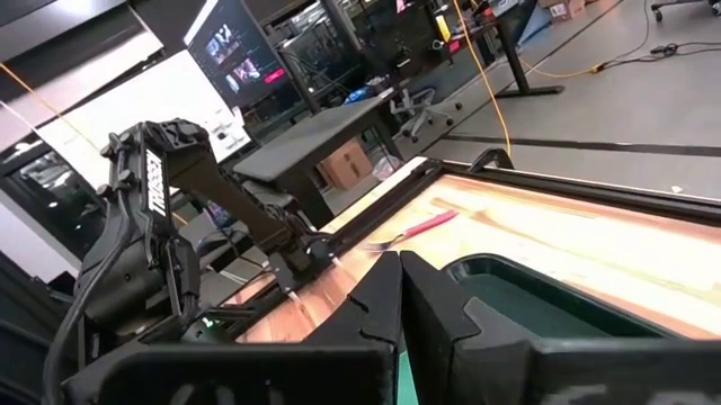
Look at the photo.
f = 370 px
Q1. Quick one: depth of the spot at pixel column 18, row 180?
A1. That's 286.5 centimeters.

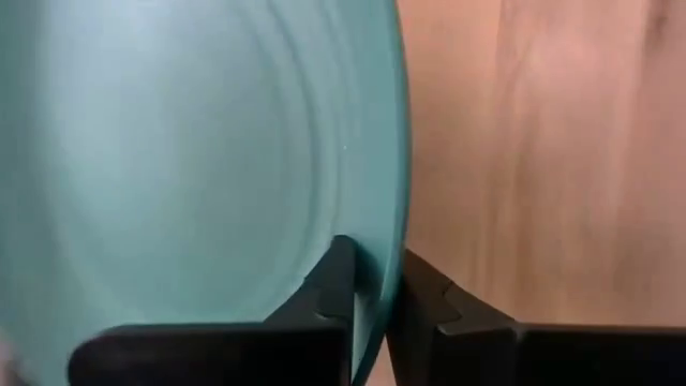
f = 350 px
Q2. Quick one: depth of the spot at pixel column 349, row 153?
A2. That's 10.7 centimeters.

